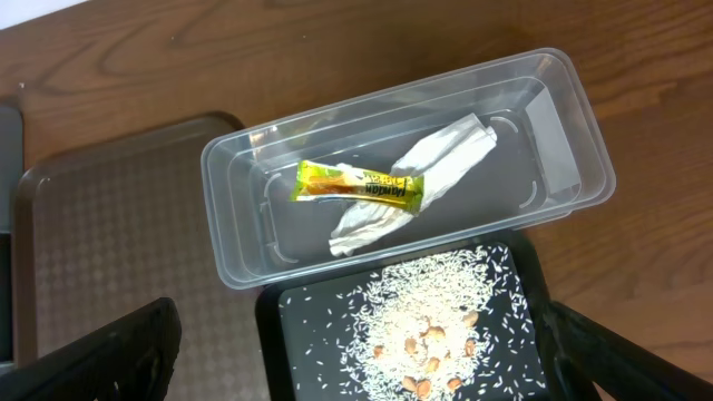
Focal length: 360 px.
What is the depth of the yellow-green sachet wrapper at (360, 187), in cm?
36.6
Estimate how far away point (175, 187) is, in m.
0.424
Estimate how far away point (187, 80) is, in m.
0.448
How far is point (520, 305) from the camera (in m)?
0.351
